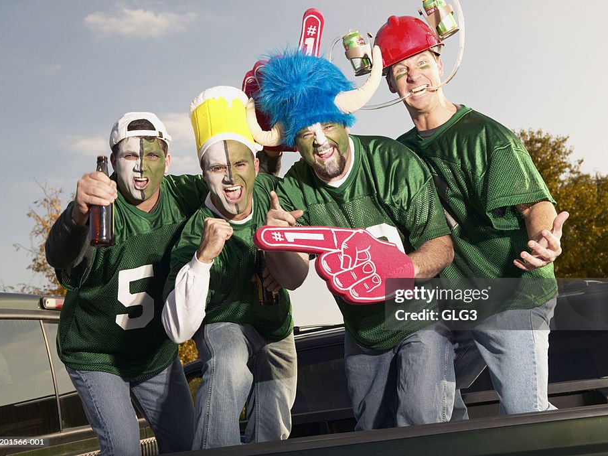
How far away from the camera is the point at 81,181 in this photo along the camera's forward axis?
7.34 ft

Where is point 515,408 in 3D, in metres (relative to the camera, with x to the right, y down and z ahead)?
(0.62, 0.53, 2.15)

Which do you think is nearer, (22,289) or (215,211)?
(215,211)

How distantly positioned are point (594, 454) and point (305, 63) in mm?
1415

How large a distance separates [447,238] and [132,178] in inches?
40.7

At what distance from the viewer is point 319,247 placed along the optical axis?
7.10ft

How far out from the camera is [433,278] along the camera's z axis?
92.1 inches

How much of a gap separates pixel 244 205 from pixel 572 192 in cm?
758

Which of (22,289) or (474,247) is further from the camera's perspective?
(22,289)

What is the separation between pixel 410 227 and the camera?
233 centimetres

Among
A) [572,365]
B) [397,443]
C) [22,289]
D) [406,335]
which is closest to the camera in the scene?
[397,443]

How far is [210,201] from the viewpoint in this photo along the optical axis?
7.90 feet

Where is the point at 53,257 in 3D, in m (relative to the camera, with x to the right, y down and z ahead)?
(-0.78, 0.09, 2.33)

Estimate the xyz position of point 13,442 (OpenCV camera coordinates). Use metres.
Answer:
(-1.15, 0.85, 2.94)

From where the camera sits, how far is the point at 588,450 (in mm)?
1853

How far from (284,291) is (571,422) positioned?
0.96 meters

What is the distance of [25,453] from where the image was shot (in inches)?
116

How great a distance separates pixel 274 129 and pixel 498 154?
2.34 ft

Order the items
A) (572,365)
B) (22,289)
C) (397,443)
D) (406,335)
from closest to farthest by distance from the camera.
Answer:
(397,443) < (406,335) < (572,365) < (22,289)

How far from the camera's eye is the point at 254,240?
83.9 inches

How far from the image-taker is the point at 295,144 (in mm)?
2329

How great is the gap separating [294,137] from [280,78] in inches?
7.9

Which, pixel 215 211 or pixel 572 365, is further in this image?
pixel 572 365
